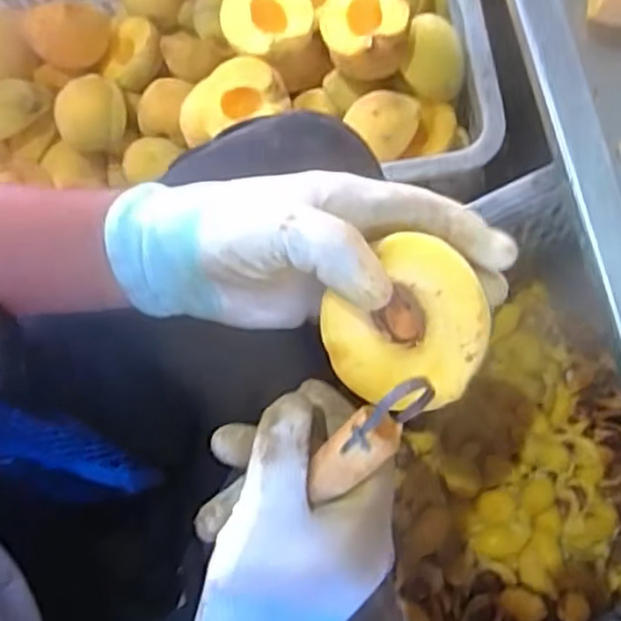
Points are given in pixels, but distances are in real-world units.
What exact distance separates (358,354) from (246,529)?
9.0 centimetres

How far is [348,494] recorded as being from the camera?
314 mm

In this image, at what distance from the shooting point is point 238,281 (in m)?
0.314

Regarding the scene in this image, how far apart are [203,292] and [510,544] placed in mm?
374

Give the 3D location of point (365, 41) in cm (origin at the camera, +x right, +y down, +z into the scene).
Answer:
(4.7, -20.9, 55.3)

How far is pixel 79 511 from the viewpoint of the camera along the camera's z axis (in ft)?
1.342

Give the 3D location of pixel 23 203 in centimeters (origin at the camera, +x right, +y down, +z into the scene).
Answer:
(-12.7, -4.8, 34.7)

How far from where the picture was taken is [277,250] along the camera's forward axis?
293 millimetres

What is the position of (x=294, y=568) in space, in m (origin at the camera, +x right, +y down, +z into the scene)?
(-0.005, 0.109, 0.295)

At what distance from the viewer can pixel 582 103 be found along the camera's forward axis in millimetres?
364

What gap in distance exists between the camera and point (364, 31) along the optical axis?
0.559m

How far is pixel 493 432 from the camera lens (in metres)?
0.608

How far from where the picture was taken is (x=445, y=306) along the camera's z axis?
0.309m

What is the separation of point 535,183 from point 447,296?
10.47 inches

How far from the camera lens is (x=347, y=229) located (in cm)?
29.5
